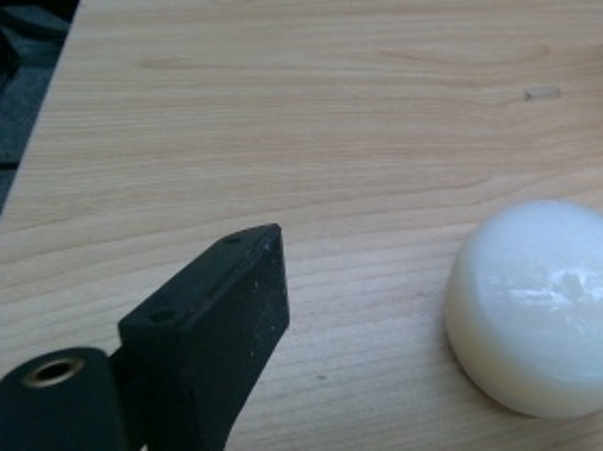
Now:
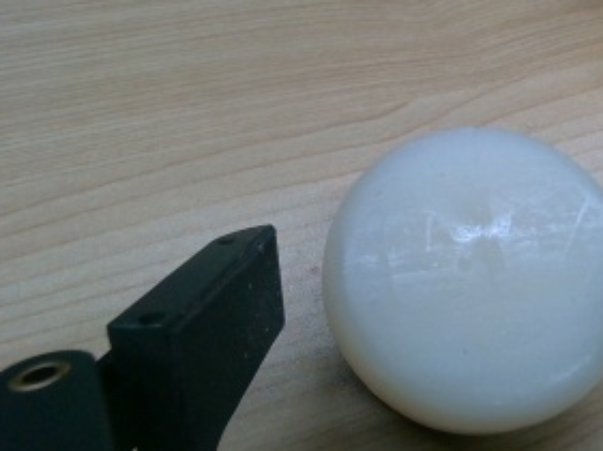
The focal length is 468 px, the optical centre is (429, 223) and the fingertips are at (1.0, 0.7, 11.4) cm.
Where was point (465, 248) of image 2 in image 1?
[556, 278]
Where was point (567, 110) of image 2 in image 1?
out of view
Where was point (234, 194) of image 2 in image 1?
[358, 231]
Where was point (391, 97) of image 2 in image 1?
[475, 173]
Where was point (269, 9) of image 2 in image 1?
[382, 98]
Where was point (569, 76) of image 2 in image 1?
out of view
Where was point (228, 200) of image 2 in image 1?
[353, 235]
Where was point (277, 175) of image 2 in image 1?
[391, 220]
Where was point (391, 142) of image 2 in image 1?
[477, 206]
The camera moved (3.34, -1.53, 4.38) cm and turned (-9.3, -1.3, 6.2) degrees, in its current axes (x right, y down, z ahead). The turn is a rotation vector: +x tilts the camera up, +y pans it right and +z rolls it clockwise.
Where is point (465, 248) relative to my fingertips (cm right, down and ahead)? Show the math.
Same point in image 1: (556, 278)
Lens distortion: small
With the camera's turn undone = (556, 278) rotated by (9.3, 1.3, -6.2) degrees = (568, 187)
Disparity in x = 568 - 465 = 103 px
Pixels from centre = 568 - 429 = 139 px
Depth = (focal length * move right - pixels from centre * move ahead) / disparity = (468 * 3.34 - 139 * 4.38) / 103 = (1563.12 - 608.82) / 103 = 954.3 / 103 = 9.3 cm
Right of the camera = (x - centre x) * depth / focal length = (465 - 429) * 9.3 / 468 = 0.7 cm
Down from the camera = (y - centre y) * depth / focal length = (248 - 223) * 9.3 / 468 = 0.5 cm
Offset = (right, down, depth) - fingertips = (0.7, 0.5, 9.3) - (1.0, 0.7, 11.4) = (-0.3, -0.2, -2.1) cm
Is that point where the fingertips would close? yes
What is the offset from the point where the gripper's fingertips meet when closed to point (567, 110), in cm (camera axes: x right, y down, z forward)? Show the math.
Same point in image 1: out of view, so can't triangulate
Depth by eye: about 15.7 cm
Right of the camera = (x - centre x) * depth / focal length = (567 - 429) * 15.7 / 468 = 4.6 cm
Down from the camera = (y - centre y) * depth / focal length = (110 - 223) * 15.7 / 468 = -3.8 cm
Offset = (right, down, depth) - fingertips = (4.6, -3.8, 15.7) - (1.0, 0.7, 11.4) = (3.6, -4.5, 4.3) cm
Is that point where the fingertips would close? no
